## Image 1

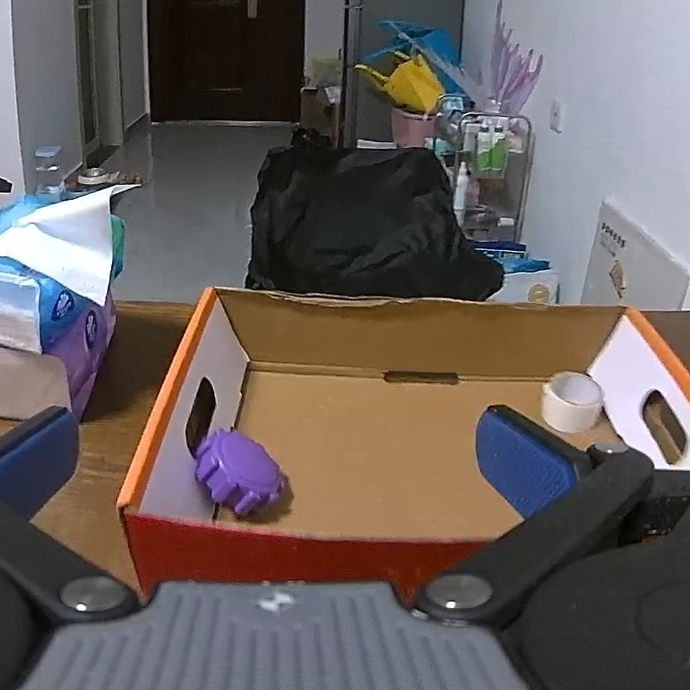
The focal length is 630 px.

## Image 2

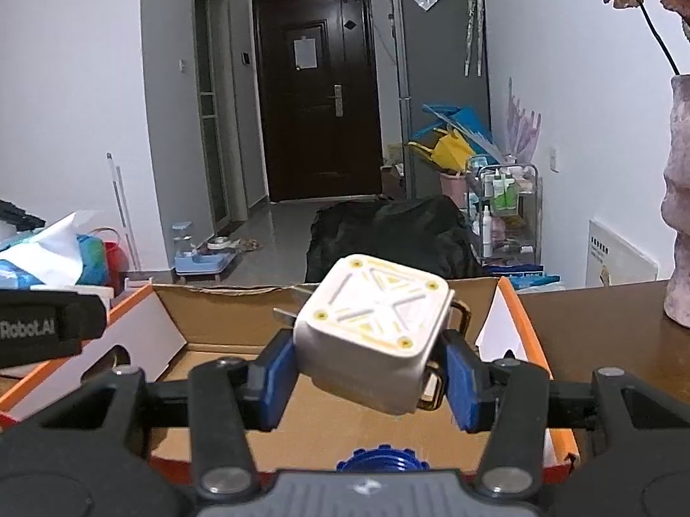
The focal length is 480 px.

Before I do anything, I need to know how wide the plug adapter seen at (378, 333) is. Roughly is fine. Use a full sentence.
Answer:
For the plug adapter seen at (378, 333), the width is 4 cm.
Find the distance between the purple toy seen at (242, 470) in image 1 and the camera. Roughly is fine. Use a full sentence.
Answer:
The distance between the lens and the purple toy seen at (242, 470) in image 1 is 33 cm.
